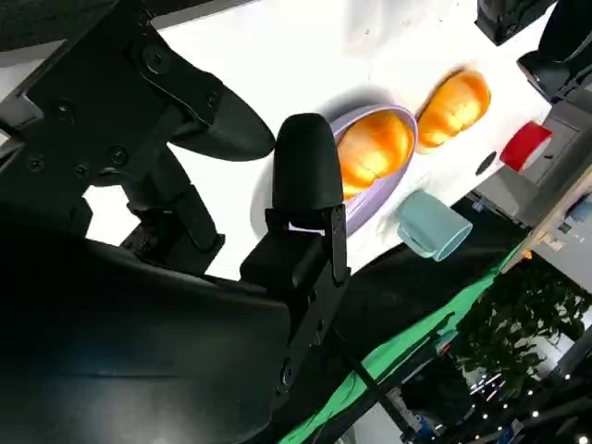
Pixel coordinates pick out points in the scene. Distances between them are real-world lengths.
point (479, 97) → point (547, 130) length: 16.1 inches
camera range to point (384, 400): 33.7 inches
closest to lens, point (479, 97) or point (381, 223): point (479, 97)
measured depth of point (547, 130): 27.0 inches
point (446, 224) distance from viewpoint: 20.8 inches
direct distance point (381, 223)–point (384, 400): 20.2 inches
